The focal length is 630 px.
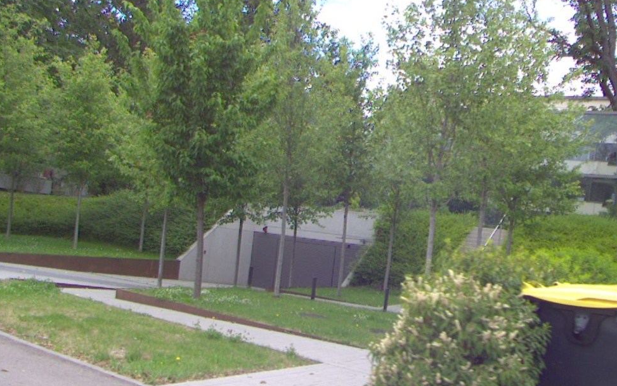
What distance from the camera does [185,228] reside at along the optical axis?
86.6ft

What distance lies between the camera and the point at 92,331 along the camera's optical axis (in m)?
8.10

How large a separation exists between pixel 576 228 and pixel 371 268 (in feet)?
23.0

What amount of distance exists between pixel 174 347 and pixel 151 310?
14.3 feet

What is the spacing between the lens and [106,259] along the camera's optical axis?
857 inches

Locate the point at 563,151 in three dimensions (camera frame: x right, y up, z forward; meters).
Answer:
(5.92, 0.94, 14.16)

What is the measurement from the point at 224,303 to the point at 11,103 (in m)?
11.3

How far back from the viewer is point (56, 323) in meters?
8.42

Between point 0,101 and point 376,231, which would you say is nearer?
point 0,101

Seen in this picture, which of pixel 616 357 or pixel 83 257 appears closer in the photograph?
pixel 616 357

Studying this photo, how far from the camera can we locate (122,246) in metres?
26.8

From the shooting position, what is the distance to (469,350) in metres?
3.77

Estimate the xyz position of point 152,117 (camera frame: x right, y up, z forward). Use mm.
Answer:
(-2829, 1308, 12148)

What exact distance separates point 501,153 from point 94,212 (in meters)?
22.5

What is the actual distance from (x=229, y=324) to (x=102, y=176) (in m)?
14.2

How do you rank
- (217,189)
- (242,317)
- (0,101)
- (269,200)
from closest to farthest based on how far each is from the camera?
1. (242,317)
2. (217,189)
3. (269,200)
4. (0,101)

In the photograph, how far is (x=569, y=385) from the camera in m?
4.30

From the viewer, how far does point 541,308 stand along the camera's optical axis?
4302mm

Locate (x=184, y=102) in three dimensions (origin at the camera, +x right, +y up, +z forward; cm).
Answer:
(-217, 151, 1169)

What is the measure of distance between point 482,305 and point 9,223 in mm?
24529

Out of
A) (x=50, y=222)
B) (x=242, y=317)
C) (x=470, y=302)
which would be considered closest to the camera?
(x=470, y=302)

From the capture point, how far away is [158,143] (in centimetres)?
1180

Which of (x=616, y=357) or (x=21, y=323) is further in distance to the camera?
(x=21, y=323)
